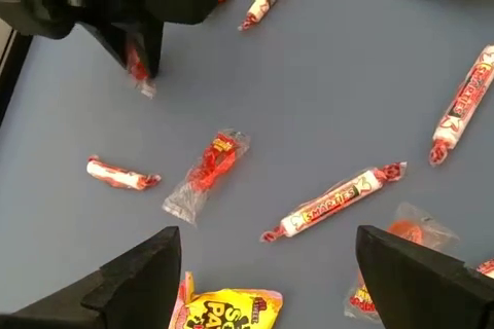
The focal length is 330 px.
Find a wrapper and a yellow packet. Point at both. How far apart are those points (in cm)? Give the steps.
Wrapper: pixel (350, 190), depth ≈ 19.6 cm
Yellow packet: pixel (221, 324), depth ≈ 19.5 cm
Offset across the image ≈ 10.9 cm
Depth offset = 19.6 - 19.5 = 0.1 cm
Distance = sqrt(offset across the image^2 + depth offset^2) = sqrt(10.9^2 + 0.1^2) = 10.9 cm
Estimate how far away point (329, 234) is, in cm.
20.1
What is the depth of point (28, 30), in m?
0.195
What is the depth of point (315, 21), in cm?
25.4
